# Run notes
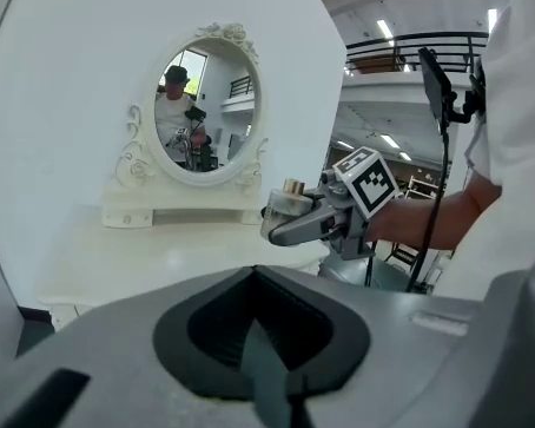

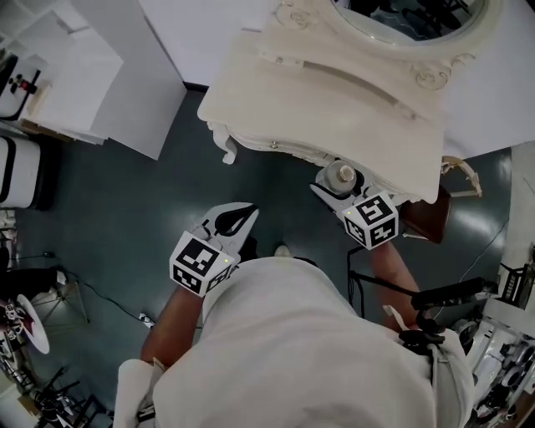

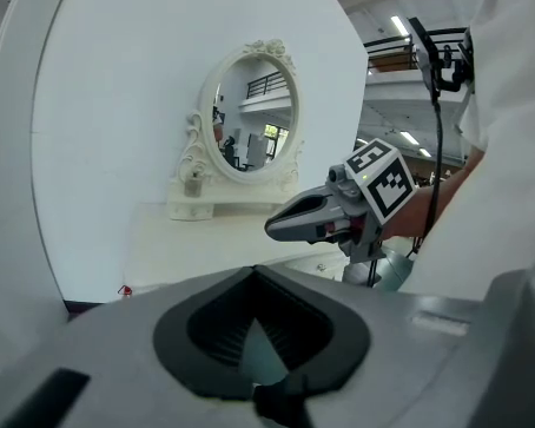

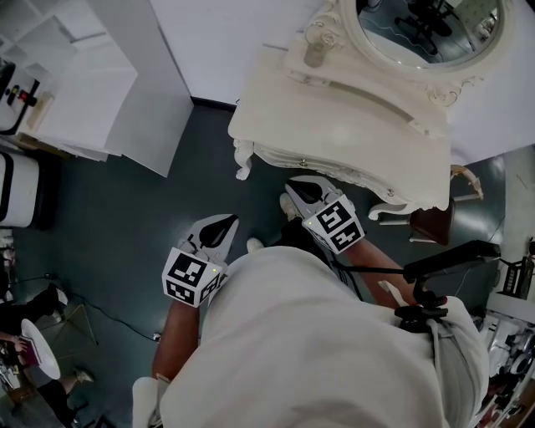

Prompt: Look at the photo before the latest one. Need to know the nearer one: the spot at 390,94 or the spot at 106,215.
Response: The spot at 106,215 is closer.

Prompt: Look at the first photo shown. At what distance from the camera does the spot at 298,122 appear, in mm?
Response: It's 1111 millimeters away.

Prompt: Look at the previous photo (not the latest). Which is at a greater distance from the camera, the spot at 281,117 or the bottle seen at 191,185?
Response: The spot at 281,117 is further away.

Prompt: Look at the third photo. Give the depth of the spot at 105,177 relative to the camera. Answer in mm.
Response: Depth: 626 millimeters.

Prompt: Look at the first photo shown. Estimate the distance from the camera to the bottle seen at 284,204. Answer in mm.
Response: I'd estimate 252 millimeters.

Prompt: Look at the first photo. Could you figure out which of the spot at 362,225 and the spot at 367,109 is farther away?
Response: It's the spot at 367,109.

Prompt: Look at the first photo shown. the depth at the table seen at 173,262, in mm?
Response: Roughly 551 millimeters.

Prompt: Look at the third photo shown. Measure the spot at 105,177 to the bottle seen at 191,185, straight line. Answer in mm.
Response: Estimated: 432 millimeters.

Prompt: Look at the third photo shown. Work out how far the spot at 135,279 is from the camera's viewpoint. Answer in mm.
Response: 416 millimeters from the camera.

